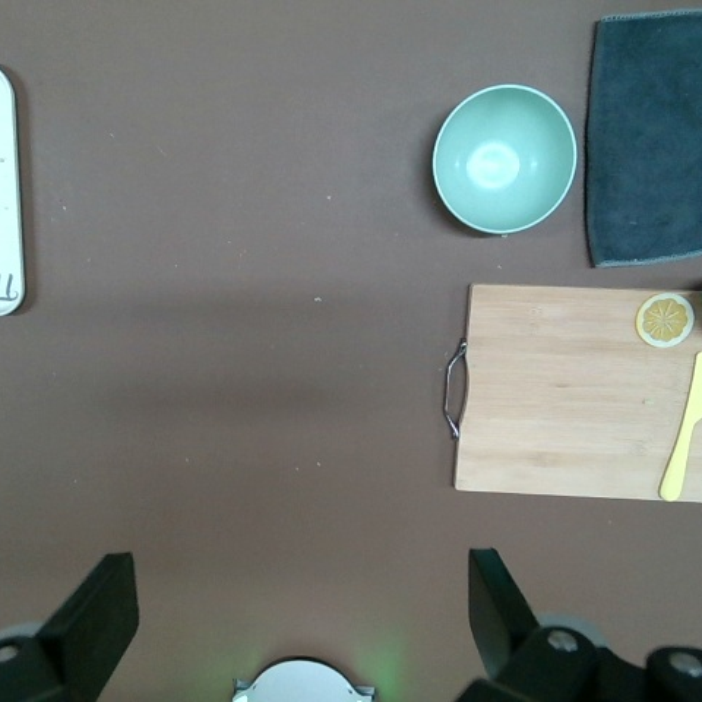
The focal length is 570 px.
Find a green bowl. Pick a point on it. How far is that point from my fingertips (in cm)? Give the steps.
Where the fingertips would meet: pixel (303, 559), depth ≈ 16.4 cm
Green bowl: pixel (505, 160), depth ≈ 57.0 cm
Forward = object depth - fingertip depth = 57.0 - 16.4 = 40.6 cm
Right of the fingertips ≈ 17.7 cm
Down from the fingertips ≈ -25.5 cm
Total distance = √(forward² + right² + down²) = √(40.6² + 17.7² + (-25.5)²) = 51.1 cm
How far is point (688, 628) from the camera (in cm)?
68.5
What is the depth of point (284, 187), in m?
0.595
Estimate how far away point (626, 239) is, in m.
0.586
